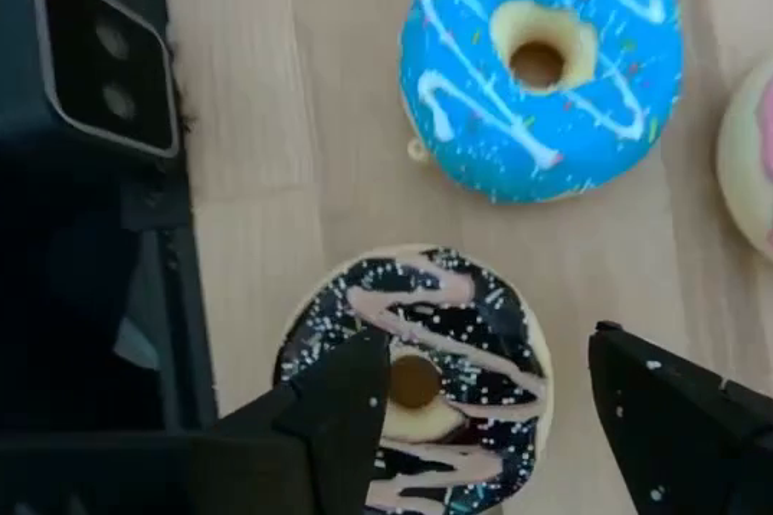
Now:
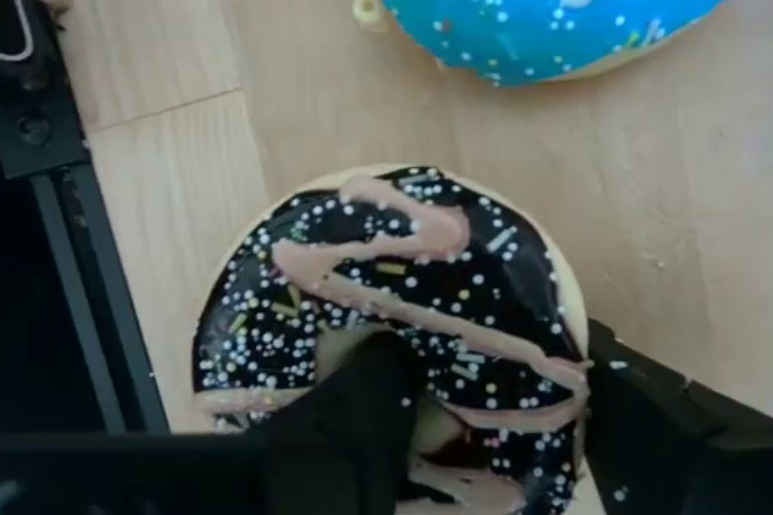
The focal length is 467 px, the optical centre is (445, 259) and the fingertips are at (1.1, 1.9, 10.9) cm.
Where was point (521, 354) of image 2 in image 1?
[504, 368]
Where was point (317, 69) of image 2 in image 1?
[370, 178]
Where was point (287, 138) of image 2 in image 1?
[342, 219]
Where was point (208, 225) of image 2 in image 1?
[276, 272]
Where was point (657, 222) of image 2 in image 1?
[590, 292]
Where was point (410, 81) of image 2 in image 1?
[433, 192]
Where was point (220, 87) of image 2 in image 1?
[299, 182]
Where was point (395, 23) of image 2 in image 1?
[434, 161]
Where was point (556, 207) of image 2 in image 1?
[525, 278]
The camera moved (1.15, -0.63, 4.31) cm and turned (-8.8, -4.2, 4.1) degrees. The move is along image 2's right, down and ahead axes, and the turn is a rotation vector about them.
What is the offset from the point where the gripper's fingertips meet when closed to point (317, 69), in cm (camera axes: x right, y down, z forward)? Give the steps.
In image 1: (370, 178)
Lens distortion: small
Without the rotation = (370, 178) rotated by (8.8, 4.2, -4.1) degrees = (394, 107)
Shift in x = 394 - 317 = 77 px
Pixels from centre = 394 - 445 = -51 px
Depth = (focal length × move right - pixels from centre × move ahead) / shift = (467 × 1.15 - (-51) × 4.31) / 77 = (537.05 - (-219.81)) / 77 = 756.86 / 77 = 9.8 cm
Right of the camera = (x - centre x) × depth / focal length = (317 - 445) × 9.8 / 467 = -2.7 cm
Down from the camera = (y - centre y) × depth / focal length = (69 - 259) × 9.8 / 467 = -4.0 cm
Offset = (right, down, depth) - fingertips = (-2.7, -4.0, 9.8) - (1.1, 1.9, 10.9) = (-3.8, -5.9, -1.1) cm
Between the fingers? no
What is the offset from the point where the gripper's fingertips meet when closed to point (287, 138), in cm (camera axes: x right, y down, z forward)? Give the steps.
In image 1: (342, 219)
Lens distortion: small
Without the rotation = (342, 219) rotated by (8.8, 4.2, -4.1) degrees = (370, 153)
Shift in x = 370 - 287 = 83 px
Pixels from centre = 370 - 445 = -75 px
Depth = (focal length × move right - pixels from centre × move ahead) / shift = (467 × 1.15 - (-75) × 4.31) / 83 = (537.05 - (-323.25)) / 83 = 860.3 / 83 = 10.4 cm
Right of the camera = (x - centre x) × depth / focal length = (287 - 445) × 10.4 / 467 = -3.5 cm
Down from the camera = (y - centre y) × depth / focal length = (138 - 259) × 10.4 / 467 = -2.7 cm
Offset = (right, down, depth) - fingertips = (-3.5, -2.7, 10.4) - (1.1, 1.9, 10.9) = (-4.6, -4.6, -0.5) cm
Between the fingers? no
